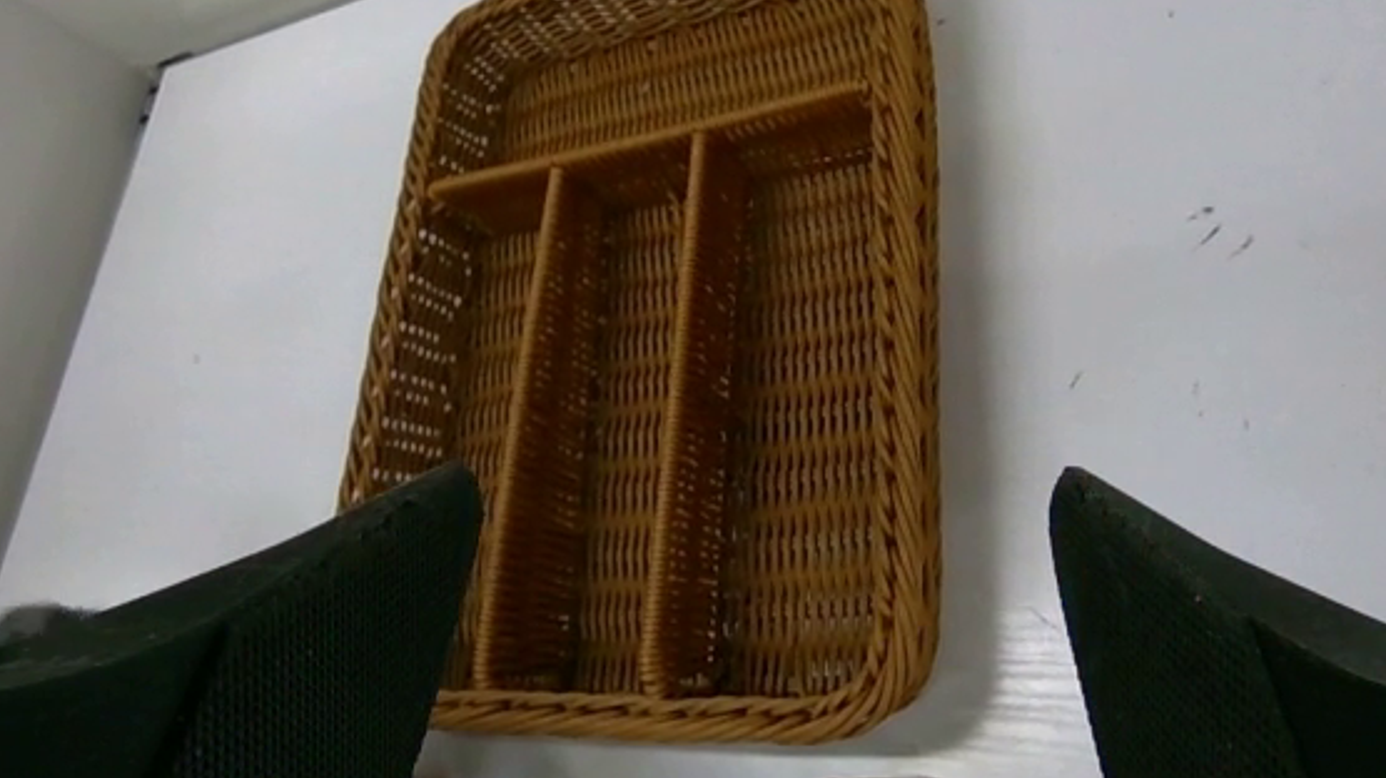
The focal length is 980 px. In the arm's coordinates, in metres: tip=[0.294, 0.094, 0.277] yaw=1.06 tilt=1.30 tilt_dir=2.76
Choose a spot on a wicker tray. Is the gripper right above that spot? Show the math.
Wicker tray: at (736, 522)
Spot straight below the gripper: (1096, 658)
Error right in the picture ≈ -0.147 m
Error up in the picture ≈ 0.064 m
Picture right, in the arm's axes = (cos(yaw), sin(yaw)) = (cos(1.06), sin(1.06)) = (0.489, 0.872)
Picture up, in the arm's axes = (-sin(yaw), cos(yaw)) = (-0.872, 0.489)
Move = error right · picture right + error up · picture up = -0.147 · (0.489, 0.872) + 0.064 · (-0.872, 0.489) = (-0.128, -0.097) m
Goal = tip + move = (0.294, 0.094) + (-0.128, -0.097) = (0.166, -0.003) m
Length of the move = √((-0.128)² + (-0.097)²) = 0.161 m
Lined up (within 0.02 m)? 0.161 ≥ 0.02, so no
